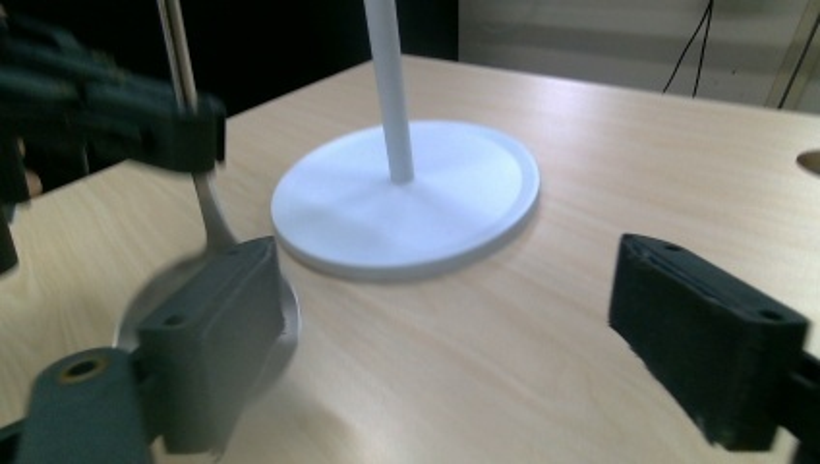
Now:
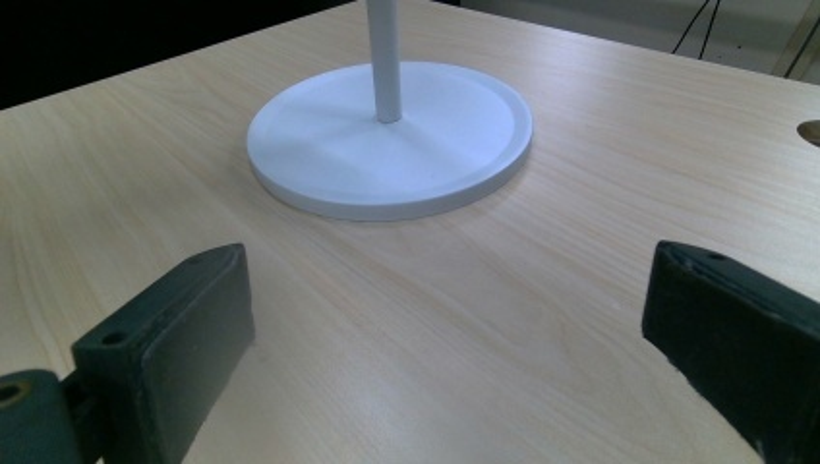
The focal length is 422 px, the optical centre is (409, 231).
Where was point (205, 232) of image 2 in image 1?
hidden
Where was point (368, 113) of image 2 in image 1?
[382, 174]
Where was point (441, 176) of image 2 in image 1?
[457, 233]
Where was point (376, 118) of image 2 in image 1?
[390, 179]
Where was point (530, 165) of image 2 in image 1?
[541, 215]
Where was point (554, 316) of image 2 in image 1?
[578, 365]
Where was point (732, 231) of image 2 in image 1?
[744, 267]
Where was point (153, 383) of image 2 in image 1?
on the gripper
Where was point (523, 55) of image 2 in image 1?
[523, 106]
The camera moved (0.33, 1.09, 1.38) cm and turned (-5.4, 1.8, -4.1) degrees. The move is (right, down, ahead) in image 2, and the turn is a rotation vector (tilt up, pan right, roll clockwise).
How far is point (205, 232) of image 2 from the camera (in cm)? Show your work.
Match in image 1: hidden, so can't triangulate
Estimated depth: about 24.6 cm
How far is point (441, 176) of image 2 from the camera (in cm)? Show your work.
Match in image 1: (457, 233)
Lens distortion: small
Without the rotation = (457, 233) rotated by (5.4, -1.8, 4.1) degrees = (445, 196)
Disparity in y = 196 - 176 = 20 px
Pixels from centre = 196 - 231 = -35 px
Depth = (focal length * move down - pixels from centre * move ahead) / disparity = (422 * 1.09 - (-35) * 1.38) / 20 = (459.98 - (-48.3)) / 20 = 508.28 / 20 = 25.4 cm
